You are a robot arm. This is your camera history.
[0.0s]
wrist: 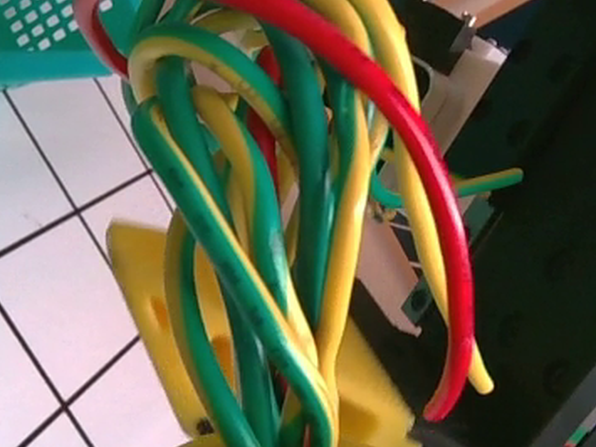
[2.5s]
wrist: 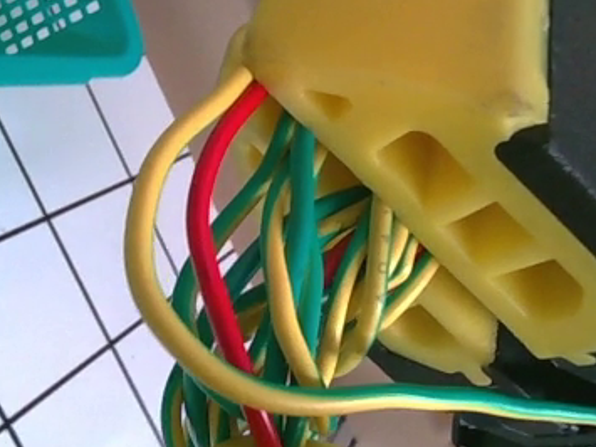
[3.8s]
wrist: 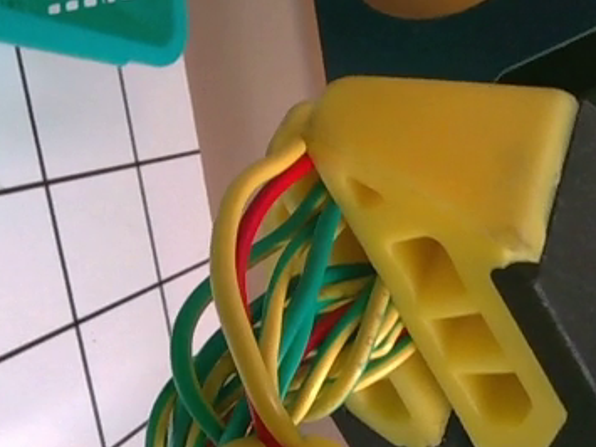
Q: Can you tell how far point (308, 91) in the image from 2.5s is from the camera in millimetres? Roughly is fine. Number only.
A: 85
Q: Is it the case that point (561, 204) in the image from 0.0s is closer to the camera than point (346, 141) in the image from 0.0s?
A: no
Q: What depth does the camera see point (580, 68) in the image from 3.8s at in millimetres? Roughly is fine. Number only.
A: 176
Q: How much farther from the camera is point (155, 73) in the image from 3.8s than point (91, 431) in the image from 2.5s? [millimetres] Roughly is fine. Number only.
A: 131
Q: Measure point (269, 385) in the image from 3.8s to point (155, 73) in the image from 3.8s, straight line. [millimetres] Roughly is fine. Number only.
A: 513
